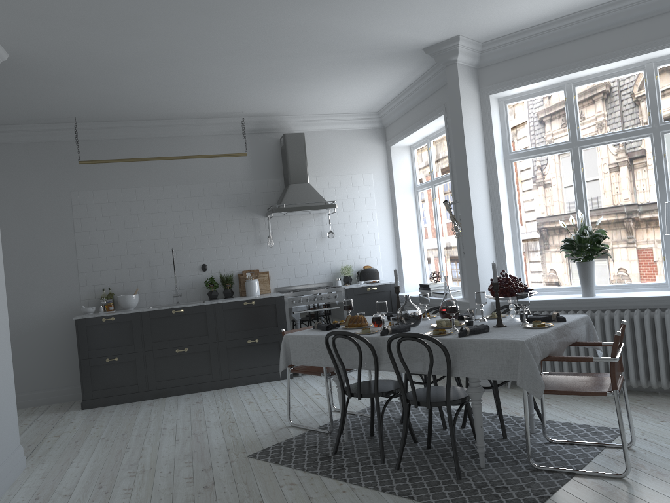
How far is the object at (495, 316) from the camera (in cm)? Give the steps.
Endpoints: (485, 316), (507, 316)
Actual span ≈ 16.9 cm
Apparent span = 507 - 485 = 22 px
Focal length ≈ 580 px
Depth = focal length × actual span / apparent span = 580 × 16.9 / 22 = 445.5 cm
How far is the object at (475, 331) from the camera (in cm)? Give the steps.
Endpoints: (458, 332), (489, 327)
Actual span ≈ 20.3 cm
Apparent span = √((489 - 458)² + (332 - 327)²) = 31 px
Depth = focal length × actual span / apparent span = 580 × 20.3 / 31 = 379.8 cm
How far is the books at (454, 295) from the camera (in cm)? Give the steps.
Endpoints: (431, 296), (462, 295)
Actual span ≈ 35.8 cm
Apparent span = √((462 - 431)² + (296 - 295)²) = 31 px
Depth = focal length × actual span / apparent span = 580 × 35.8 / 31 = 669.8 cm
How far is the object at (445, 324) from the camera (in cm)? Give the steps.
Endpoints: (432, 323), (464, 325)
Actual span ≈ 22.7 cm
Apparent span = √((464 - 432)² + (325 - 323)²) = 32 px
Depth = focal length × actual span / apparent span = 580 × 22.7 / 32 = 411.4 cm
